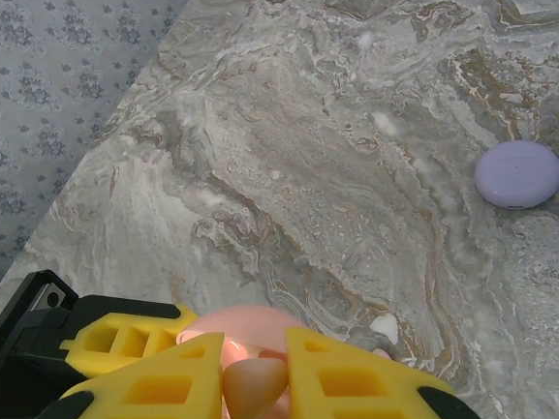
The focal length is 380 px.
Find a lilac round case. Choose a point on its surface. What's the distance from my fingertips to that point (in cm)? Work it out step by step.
Where the fingertips would meet: at (254, 348), depth ~ 9.3 cm
Lilac round case: at (516, 173), depth ~ 25.4 cm
Forward = object depth - fingertip depth = 25.4 - 9.3 = 16.1 cm
Right of the fingertips ~ 18.0 cm
Down from the fingertips ~ -5.7 cm
Straight-line distance = sqrt(forward**2 + right**2 + down**2) = sqrt(16.1**2 + 18.0**2 + (-5.7)**2) = 24.8 cm
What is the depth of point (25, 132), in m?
0.590
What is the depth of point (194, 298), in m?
0.379
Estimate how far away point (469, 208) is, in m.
0.279
